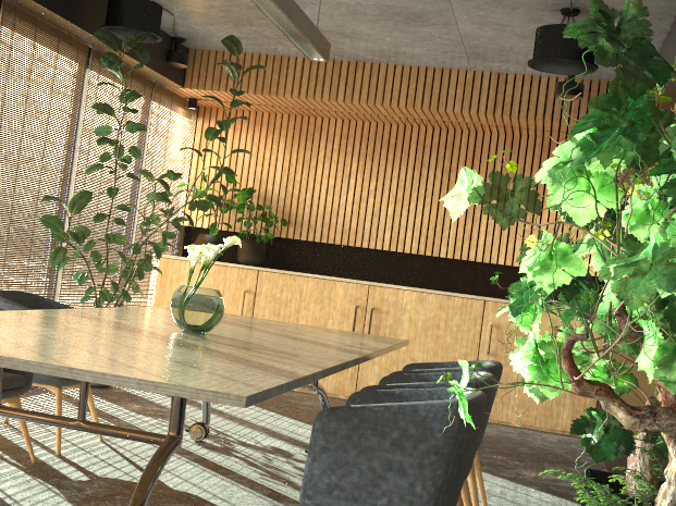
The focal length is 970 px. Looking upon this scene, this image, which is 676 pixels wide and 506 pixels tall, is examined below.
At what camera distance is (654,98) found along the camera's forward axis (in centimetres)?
135

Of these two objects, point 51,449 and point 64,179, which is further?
point 64,179

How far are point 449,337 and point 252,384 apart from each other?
6.87 meters

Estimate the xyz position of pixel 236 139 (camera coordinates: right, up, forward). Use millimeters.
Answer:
(-1188, 1327, 11266)

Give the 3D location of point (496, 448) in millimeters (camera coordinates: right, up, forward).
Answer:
(1370, -1691, 8395)

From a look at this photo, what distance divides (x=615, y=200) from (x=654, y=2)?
231 inches

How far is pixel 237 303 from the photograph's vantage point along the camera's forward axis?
10554mm

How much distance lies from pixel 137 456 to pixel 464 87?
5.24 metres

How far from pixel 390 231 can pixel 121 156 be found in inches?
133

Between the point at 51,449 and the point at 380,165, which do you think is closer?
the point at 51,449

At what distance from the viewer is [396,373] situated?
551 cm

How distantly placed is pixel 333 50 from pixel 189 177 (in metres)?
2.79

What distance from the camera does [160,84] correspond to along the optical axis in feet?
33.4

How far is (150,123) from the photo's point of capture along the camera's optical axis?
33.2 ft

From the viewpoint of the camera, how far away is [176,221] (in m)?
8.82

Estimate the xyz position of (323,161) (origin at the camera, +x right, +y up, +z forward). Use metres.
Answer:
(-0.16, 1.05, 11.08)

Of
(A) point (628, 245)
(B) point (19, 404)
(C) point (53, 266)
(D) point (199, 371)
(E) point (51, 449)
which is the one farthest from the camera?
(C) point (53, 266)

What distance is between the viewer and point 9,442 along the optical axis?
6.12m

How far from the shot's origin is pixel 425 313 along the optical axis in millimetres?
10134

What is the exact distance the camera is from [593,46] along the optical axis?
1323 mm

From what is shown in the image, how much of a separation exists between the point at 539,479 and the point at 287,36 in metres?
3.73

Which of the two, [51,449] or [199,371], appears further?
[51,449]

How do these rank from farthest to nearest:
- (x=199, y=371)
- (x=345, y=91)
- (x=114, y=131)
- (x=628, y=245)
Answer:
1. (x=345, y=91)
2. (x=114, y=131)
3. (x=199, y=371)
4. (x=628, y=245)
